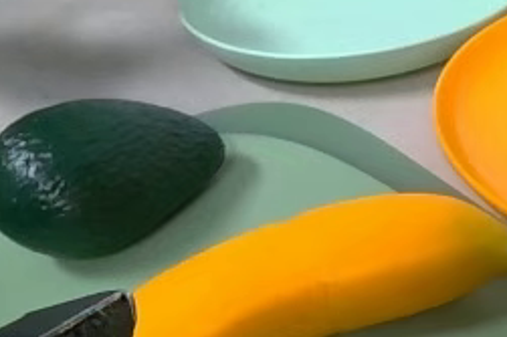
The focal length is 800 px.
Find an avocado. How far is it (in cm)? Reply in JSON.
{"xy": [89, 174], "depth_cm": 26.9}
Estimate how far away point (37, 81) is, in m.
0.413
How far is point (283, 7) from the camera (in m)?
0.441
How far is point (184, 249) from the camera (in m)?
0.291
